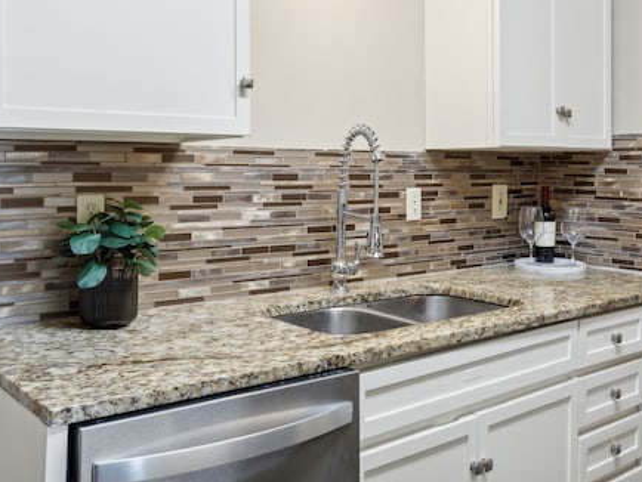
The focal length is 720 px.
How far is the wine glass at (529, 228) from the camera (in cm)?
255.9
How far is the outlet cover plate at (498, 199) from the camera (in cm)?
270.3
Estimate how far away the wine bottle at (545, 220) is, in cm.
257.4
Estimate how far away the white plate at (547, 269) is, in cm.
243.9
